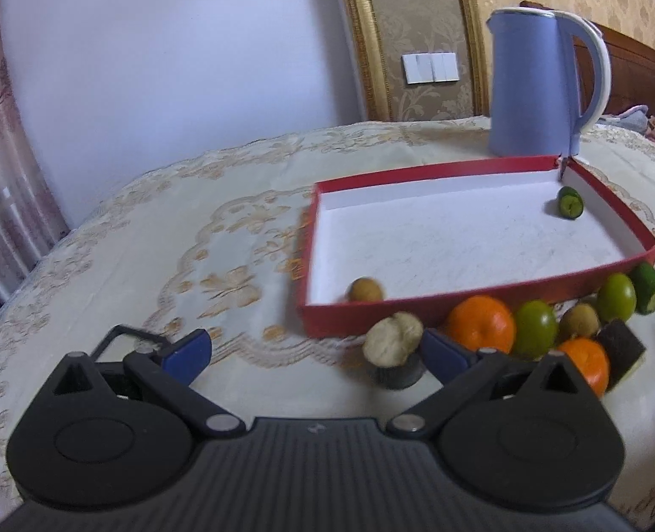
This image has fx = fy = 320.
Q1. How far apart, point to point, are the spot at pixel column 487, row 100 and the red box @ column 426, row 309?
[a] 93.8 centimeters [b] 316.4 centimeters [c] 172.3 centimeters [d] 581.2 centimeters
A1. [a] 93.8 centimeters

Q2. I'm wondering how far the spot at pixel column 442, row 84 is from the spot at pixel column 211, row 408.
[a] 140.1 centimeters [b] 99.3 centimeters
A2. [b] 99.3 centimeters

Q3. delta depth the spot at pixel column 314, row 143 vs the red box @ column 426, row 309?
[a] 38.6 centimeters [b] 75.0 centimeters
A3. [a] 38.6 centimeters

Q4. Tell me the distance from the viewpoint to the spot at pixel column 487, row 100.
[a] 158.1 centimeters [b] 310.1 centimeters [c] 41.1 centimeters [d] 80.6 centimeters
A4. [d] 80.6 centimeters

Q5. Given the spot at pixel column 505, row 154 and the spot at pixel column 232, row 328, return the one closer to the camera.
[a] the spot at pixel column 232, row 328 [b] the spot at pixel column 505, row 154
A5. [a] the spot at pixel column 232, row 328

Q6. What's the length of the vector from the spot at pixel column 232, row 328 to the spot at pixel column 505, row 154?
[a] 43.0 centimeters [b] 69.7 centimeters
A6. [a] 43.0 centimeters

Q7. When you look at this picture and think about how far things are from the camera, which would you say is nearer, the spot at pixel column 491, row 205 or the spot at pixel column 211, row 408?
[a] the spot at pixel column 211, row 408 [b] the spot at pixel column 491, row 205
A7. [a] the spot at pixel column 211, row 408

